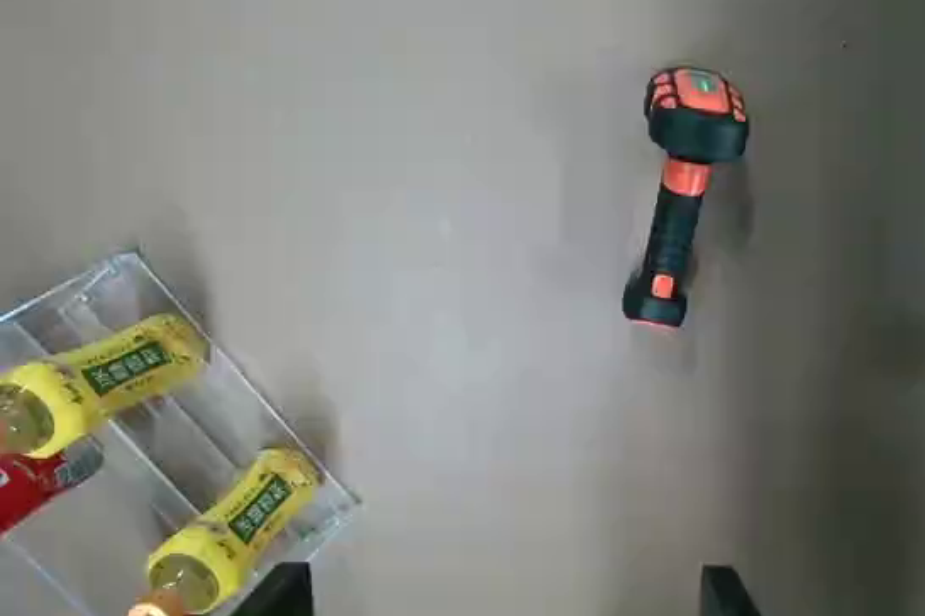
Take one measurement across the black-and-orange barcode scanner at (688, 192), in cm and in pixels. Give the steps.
Real span ≈ 18.9 cm
Edges: (674, 325), (701, 70)
Span in pixels = √((701 - 674)² + (325 - 70)²) = 256 px
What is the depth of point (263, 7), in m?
0.519
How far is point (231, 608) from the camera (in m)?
0.562
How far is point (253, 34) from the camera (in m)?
0.525
